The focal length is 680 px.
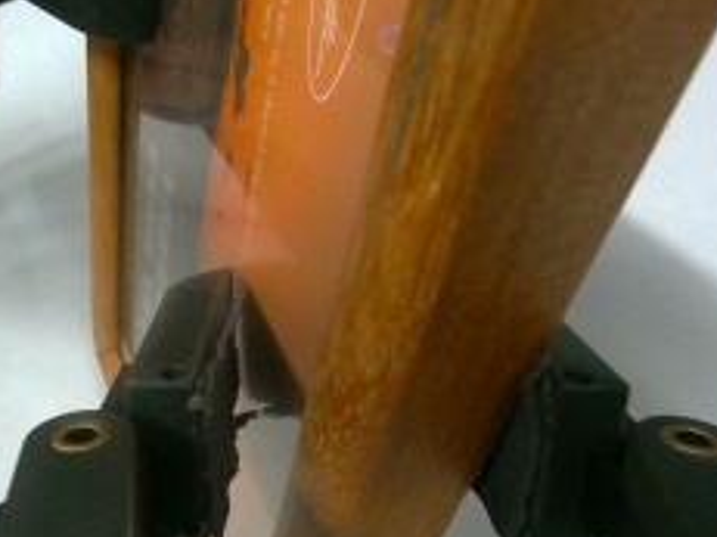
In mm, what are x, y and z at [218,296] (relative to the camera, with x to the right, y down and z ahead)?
(-20, 4, 94)

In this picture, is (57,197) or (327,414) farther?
(57,197)

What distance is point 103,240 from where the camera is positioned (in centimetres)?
19.0

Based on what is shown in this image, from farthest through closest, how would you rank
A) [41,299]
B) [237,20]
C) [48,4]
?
1. [41,299]
2. [48,4]
3. [237,20]

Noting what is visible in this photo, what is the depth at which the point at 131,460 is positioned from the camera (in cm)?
6.3

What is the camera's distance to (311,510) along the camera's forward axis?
0.261 feet

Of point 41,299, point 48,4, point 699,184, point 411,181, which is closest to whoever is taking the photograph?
point 411,181

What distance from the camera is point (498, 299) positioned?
0.065 m

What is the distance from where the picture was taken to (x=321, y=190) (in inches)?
2.87

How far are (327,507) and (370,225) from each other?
0.036 m

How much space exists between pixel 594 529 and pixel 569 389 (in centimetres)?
1.6

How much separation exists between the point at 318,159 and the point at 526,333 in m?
0.028

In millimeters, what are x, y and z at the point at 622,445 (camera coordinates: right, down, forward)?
(28, 19, 75)

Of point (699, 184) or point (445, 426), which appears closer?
point (445, 426)

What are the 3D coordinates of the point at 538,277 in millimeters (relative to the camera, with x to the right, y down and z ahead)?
(17, 1, 66)

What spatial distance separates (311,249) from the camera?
0.076 metres

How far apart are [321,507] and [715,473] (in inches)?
1.59

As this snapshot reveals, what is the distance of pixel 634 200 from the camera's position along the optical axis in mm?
215

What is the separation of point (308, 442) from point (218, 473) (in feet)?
0.036

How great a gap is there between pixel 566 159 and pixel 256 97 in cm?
4.1

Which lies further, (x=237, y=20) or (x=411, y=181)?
(x=237, y=20)

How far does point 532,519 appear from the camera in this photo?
7.7cm

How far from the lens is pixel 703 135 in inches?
8.97
